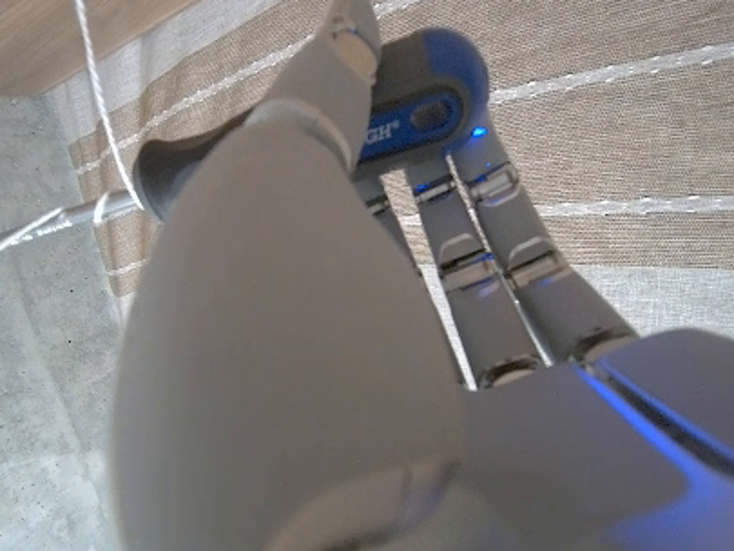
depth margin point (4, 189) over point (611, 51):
361 millimeters
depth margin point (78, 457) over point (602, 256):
385 millimeters
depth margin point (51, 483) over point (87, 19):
244 millimeters
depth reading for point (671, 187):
385 millimeters
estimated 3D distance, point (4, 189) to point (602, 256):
1030 millimeters
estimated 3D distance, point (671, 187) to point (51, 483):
1098 millimeters
